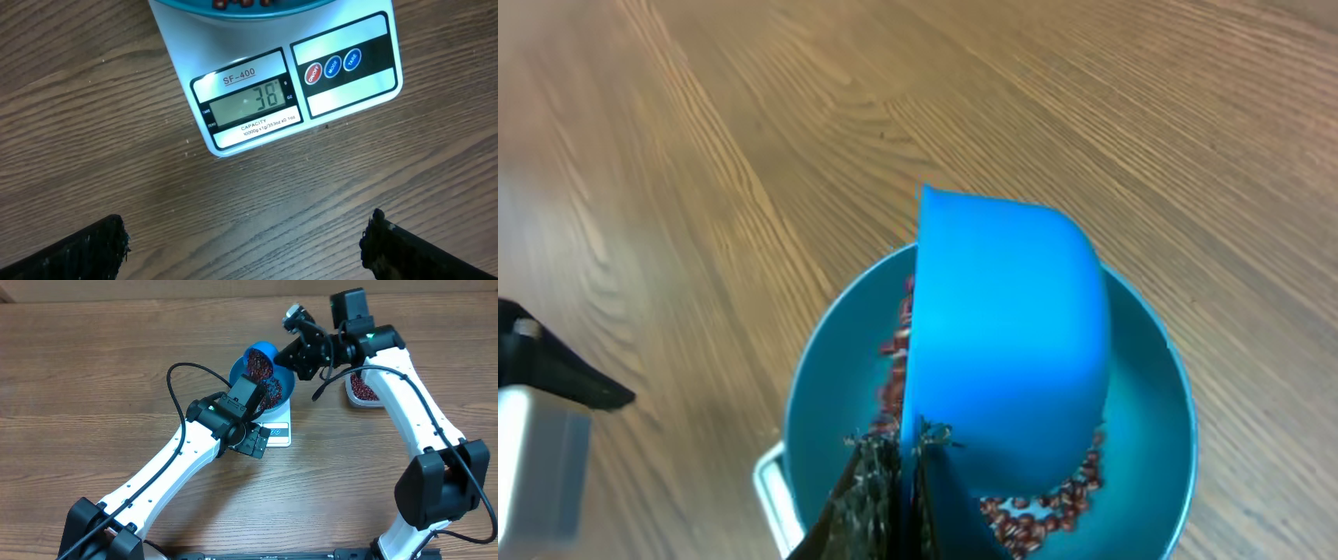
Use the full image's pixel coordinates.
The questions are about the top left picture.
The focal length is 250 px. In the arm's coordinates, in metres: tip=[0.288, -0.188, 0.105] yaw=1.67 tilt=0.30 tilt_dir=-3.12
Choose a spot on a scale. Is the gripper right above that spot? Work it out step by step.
Scale: pixel (351, 89)
Spot straight below the gripper: (245, 159)
Gap right in the picture ≈ 0.077 m
Gap up in the picture ≈ 0.058 m
Picture right, in the arm's axes = (cos(yaw), sin(yaw)) = (cos(1.67), sin(1.67)) = (-0.099, 0.995)
Picture up, in the arm's axes = (-sin(yaw), cos(yaw)) = (-0.995, -0.099)
Move = gap right * picture right + gap up * picture up = 0.077 * (-0.099, 0.995) + 0.058 * (-0.995, -0.099) = (-0.065, 0.071) m
Target = tip + move = (0.288, -0.188) + (-0.065, 0.071) = (0.223, -0.117) m
Length of the move = sqrt((-0.065)^2 + 0.071^2) = 0.096 m
Lined up (within 0.02 m)? 0.096 >= 0.02, so no
